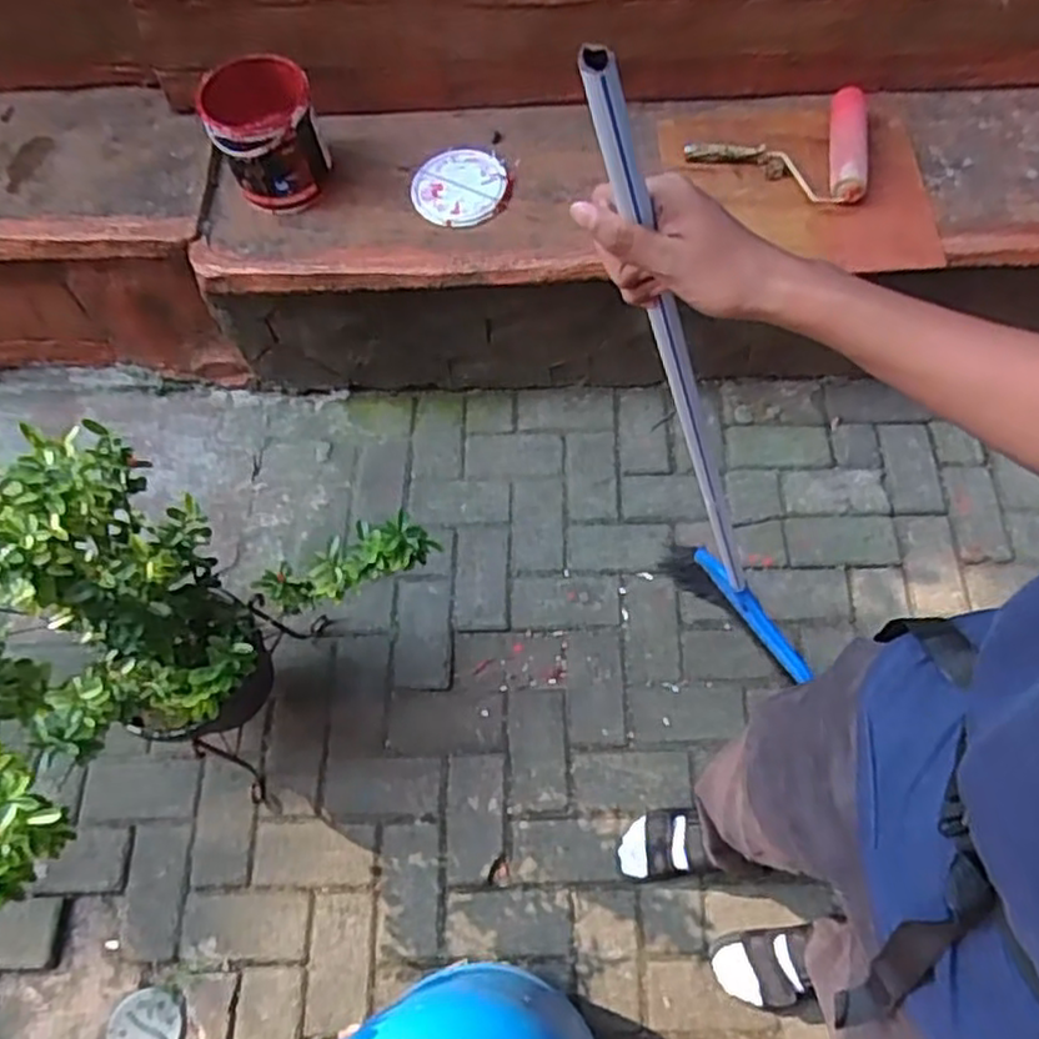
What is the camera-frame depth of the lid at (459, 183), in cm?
151.1
